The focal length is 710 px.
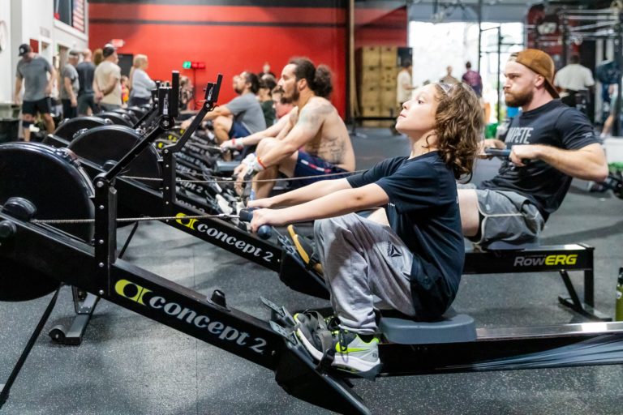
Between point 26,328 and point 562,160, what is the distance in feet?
8.38

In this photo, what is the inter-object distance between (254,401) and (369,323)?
0.61 meters

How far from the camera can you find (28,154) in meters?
2.31

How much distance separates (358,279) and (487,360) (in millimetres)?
507

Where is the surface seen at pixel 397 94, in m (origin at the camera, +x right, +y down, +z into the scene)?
(2.08, -2.72, 17.08)

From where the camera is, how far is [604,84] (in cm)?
1438

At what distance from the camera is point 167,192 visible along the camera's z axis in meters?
3.44

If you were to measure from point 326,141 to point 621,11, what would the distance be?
6131 mm

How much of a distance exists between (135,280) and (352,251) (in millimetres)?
644

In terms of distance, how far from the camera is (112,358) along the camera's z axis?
291cm

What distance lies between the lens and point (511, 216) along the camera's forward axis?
327cm

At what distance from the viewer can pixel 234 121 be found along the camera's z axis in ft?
23.8

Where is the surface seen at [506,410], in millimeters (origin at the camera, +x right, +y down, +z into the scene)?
(676, 704, 2461)

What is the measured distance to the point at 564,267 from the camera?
344cm

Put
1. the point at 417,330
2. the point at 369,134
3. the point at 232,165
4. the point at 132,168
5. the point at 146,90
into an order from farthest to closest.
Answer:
the point at 369,134 → the point at 146,90 → the point at 232,165 → the point at 132,168 → the point at 417,330

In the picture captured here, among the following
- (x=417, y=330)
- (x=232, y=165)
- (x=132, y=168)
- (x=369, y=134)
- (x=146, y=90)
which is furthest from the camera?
(x=369, y=134)

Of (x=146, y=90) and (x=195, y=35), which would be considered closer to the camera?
(x=146, y=90)

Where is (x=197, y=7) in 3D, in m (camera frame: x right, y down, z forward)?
(-2.88, -5.06, 17.97)

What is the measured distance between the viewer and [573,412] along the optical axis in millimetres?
2438

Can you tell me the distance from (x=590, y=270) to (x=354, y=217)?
187cm

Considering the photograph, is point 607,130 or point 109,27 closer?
point 607,130

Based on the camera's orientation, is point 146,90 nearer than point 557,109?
No

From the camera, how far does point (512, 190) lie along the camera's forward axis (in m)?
3.46
